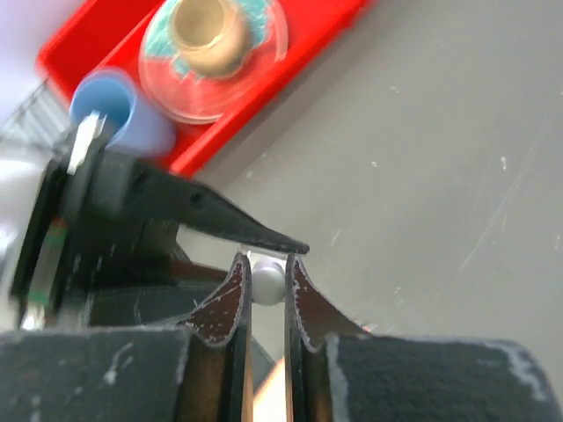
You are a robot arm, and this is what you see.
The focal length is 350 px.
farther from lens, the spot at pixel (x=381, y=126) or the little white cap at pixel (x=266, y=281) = the spot at pixel (x=381, y=126)
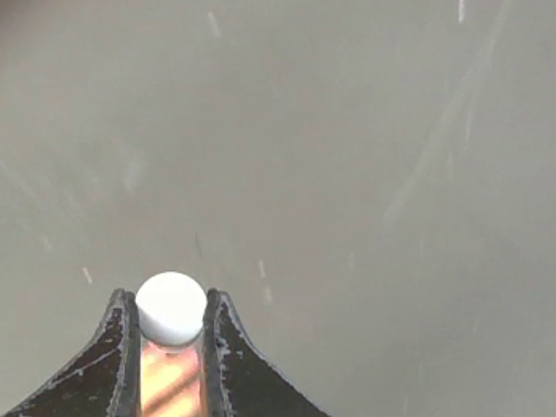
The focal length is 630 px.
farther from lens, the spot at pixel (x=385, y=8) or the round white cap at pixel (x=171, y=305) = the spot at pixel (x=385, y=8)
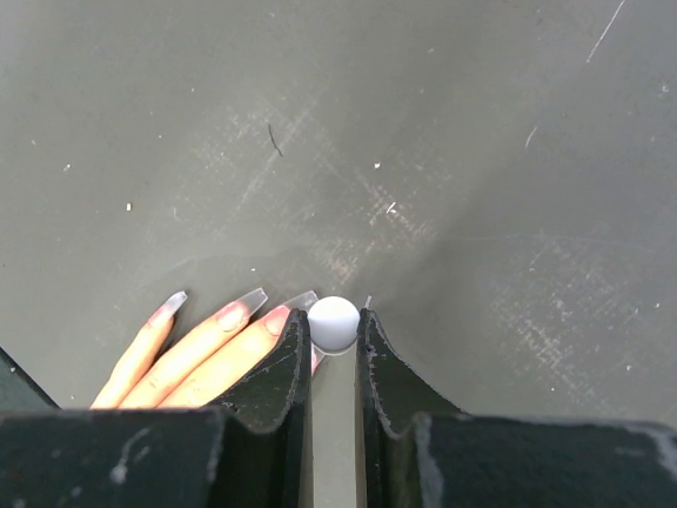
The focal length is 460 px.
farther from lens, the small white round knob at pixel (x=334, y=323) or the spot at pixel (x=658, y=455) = the small white round knob at pixel (x=334, y=323)
